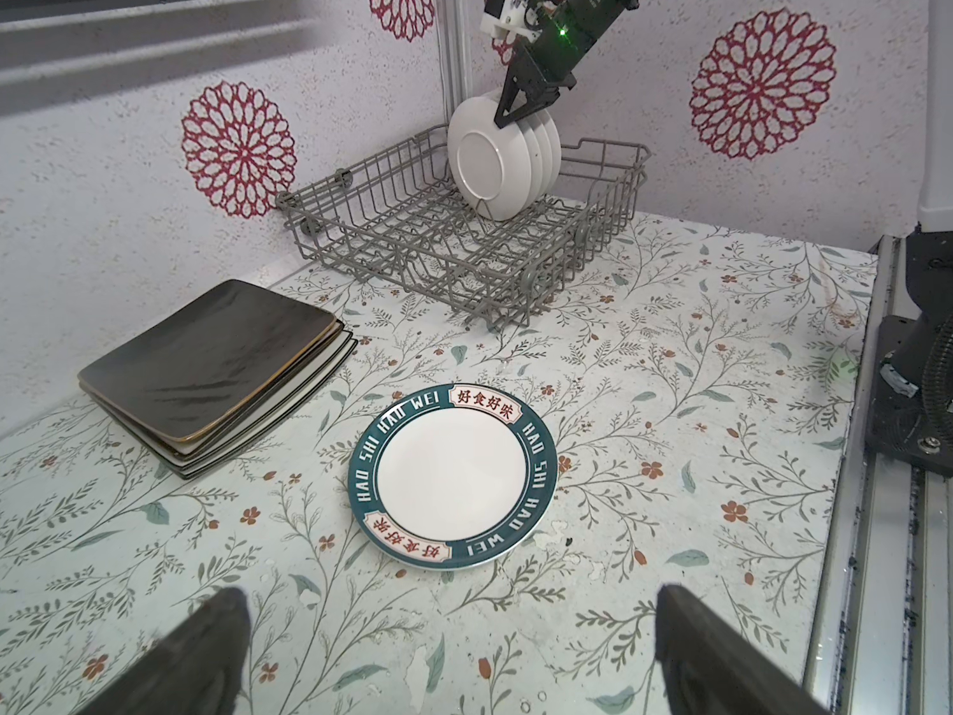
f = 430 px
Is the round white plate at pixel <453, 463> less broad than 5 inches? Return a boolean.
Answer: False
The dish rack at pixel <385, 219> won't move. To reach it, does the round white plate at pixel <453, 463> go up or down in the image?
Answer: Up.
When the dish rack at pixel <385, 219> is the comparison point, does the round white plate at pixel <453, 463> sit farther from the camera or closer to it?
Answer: Closer.
